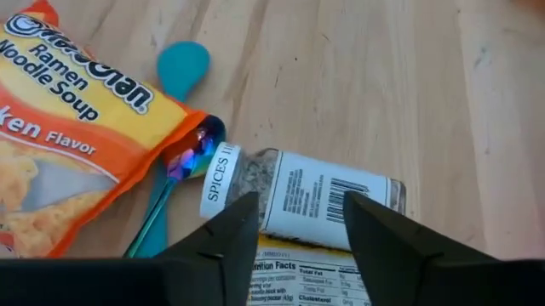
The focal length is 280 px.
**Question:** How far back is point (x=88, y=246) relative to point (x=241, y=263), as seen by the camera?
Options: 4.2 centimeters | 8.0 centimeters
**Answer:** 8.0 centimeters

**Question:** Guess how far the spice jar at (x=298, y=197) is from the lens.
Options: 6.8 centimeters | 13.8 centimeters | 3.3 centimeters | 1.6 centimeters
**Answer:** 13.8 centimeters

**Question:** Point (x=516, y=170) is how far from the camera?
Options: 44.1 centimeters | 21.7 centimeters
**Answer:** 21.7 centimeters

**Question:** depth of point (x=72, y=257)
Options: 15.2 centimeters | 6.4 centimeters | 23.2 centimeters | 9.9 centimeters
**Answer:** 15.2 centimeters

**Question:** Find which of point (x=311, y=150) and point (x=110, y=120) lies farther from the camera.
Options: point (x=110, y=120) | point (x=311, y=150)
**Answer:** point (x=311, y=150)

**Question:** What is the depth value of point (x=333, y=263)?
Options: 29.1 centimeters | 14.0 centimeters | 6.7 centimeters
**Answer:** 14.0 centimeters

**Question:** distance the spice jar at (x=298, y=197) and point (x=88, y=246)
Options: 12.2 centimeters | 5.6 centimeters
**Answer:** 12.2 centimeters

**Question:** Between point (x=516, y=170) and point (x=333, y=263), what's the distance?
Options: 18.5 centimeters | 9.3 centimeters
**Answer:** 18.5 centimeters

